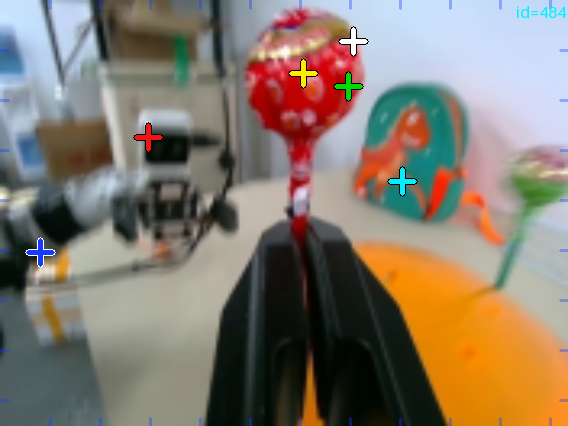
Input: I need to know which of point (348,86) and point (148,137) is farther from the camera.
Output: Point (148,137).
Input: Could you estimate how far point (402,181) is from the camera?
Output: 70.9 centimeters.
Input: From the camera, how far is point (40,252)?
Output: 37.5 centimeters.
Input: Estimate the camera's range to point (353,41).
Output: 9.6 centimeters.
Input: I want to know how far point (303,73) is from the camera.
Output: 9.2 centimeters.
